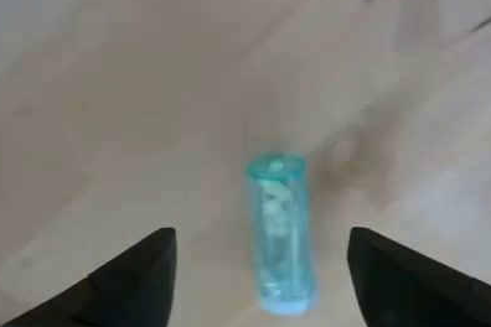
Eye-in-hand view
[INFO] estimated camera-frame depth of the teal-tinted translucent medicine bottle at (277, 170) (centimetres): 16.0
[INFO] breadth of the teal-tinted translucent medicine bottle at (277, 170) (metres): 0.023
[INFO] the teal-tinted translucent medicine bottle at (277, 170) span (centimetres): 7.0
